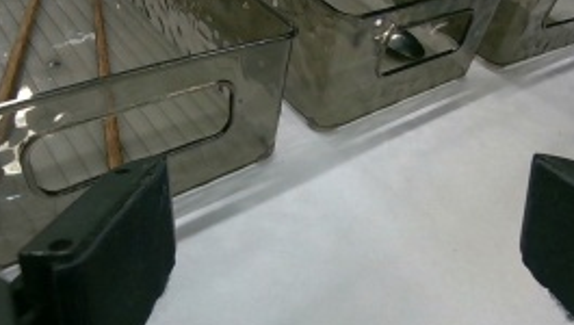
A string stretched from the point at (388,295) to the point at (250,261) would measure 6 centimeters.
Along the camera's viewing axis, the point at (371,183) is 25 centimeters out.
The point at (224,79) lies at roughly 20 centimeters from the camera.
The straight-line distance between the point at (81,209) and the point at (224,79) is 13 centimeters.
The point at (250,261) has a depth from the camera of 21 centimeters.
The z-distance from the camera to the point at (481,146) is 29 centimeters.
